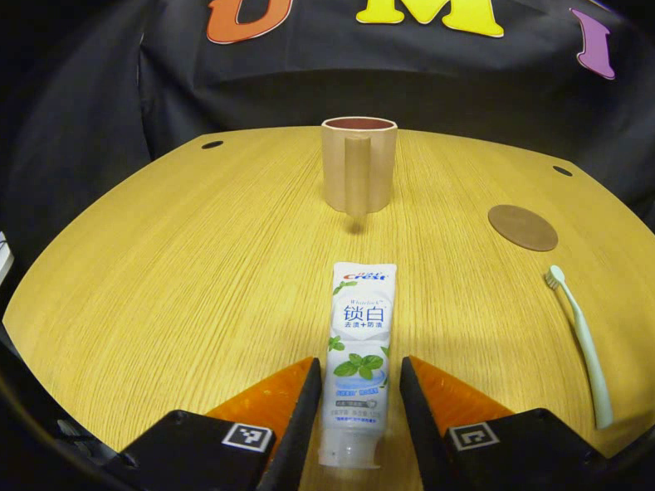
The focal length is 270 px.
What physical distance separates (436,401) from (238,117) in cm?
77.9

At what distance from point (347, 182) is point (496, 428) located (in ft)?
0.721

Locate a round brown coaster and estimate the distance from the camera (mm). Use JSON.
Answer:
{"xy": [522, 228], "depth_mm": 245}

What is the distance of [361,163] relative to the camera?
0.213 meters

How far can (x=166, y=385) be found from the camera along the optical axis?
133 mm

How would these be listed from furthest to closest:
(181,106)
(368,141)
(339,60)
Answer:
(181,106) > (339,60) > (368,141)

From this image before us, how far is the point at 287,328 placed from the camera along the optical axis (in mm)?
171

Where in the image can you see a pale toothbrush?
[590,352]

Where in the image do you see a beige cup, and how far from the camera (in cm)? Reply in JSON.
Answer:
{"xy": [358, 164], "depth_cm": 21.3}

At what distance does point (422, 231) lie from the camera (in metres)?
0.247

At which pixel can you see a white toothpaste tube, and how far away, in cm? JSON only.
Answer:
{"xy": [360, 352], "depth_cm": 13.4}

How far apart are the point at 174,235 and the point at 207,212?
2.04 inches

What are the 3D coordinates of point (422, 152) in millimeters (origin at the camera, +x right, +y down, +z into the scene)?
(166, -196, 433)

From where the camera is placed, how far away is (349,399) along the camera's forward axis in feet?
0.377

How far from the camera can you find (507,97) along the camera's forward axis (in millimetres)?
428

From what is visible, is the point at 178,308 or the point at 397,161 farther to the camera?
the point at 397,161

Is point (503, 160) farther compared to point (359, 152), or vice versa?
point (503, 160)

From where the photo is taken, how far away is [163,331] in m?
0.168

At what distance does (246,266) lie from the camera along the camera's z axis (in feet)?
0.724

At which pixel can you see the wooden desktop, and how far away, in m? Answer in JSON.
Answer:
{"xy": [168, 285], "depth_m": 0.205}

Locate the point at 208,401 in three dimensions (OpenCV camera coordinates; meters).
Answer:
(-0.079, 0.108, 0.127)

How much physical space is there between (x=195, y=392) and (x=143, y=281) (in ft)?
0.451
